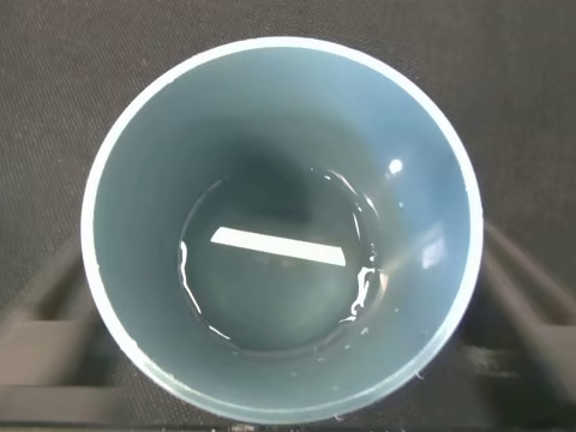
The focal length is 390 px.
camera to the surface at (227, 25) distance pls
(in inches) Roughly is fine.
8 in

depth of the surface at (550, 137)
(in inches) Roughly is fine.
8 in

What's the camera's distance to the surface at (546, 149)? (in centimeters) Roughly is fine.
19 cm

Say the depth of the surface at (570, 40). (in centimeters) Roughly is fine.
21 cm

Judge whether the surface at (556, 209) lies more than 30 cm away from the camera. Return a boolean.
False

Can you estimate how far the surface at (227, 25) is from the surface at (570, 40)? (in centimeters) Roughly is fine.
17 cm

